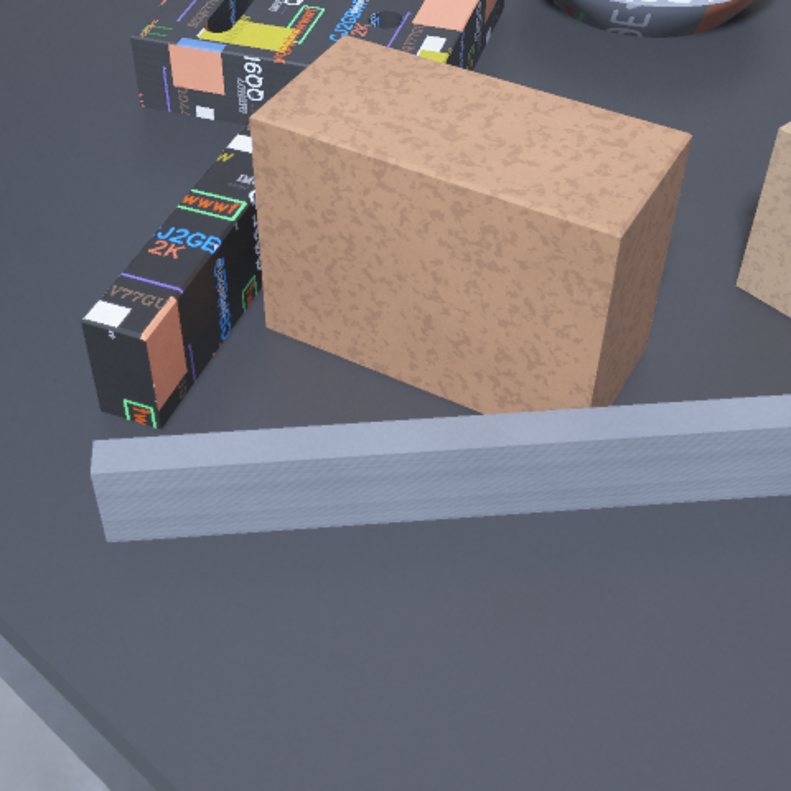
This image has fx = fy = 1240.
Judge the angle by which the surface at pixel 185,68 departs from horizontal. ~90°
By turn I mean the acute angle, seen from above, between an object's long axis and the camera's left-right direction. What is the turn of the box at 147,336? ~69°
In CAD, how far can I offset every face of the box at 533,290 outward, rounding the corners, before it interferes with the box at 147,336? ~0.7cm
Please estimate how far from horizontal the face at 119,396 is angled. ~90°
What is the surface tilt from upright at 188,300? ~1°
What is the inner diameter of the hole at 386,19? ~1.0cm
